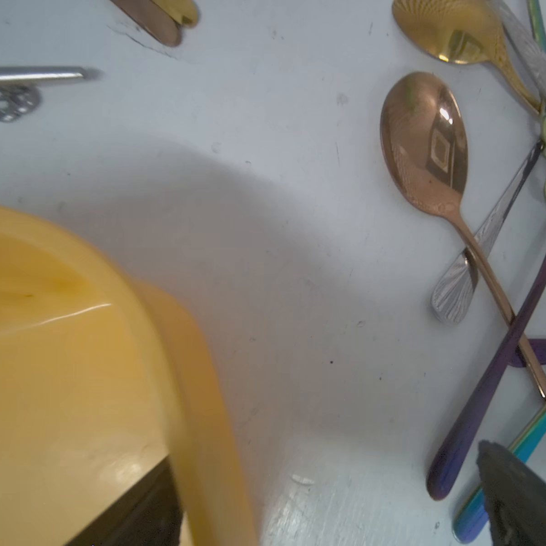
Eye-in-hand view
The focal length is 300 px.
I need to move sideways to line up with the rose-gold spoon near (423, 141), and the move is 4.7 centimetres right.
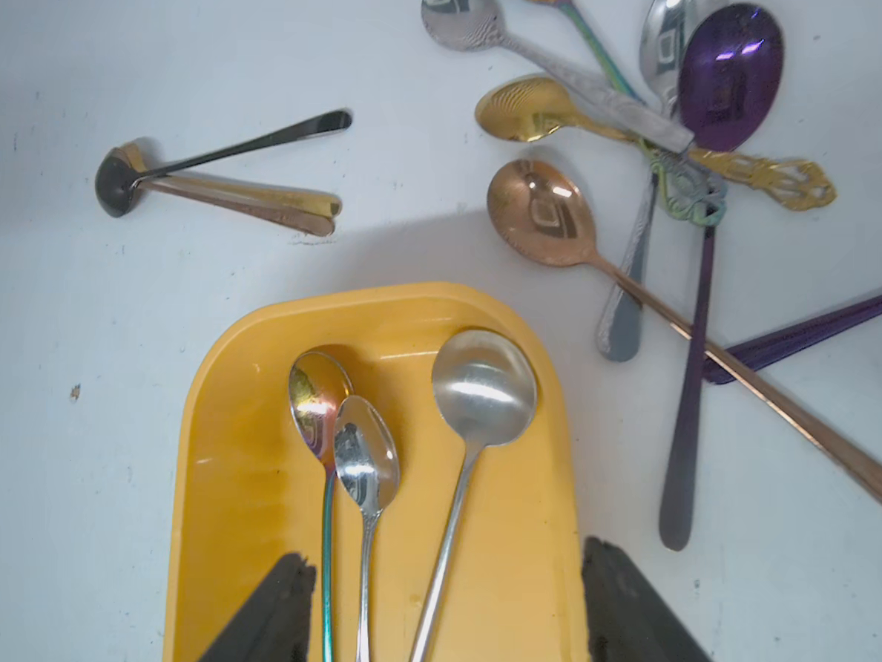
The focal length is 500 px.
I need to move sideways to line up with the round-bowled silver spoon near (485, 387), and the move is 2.6 centimetres right.
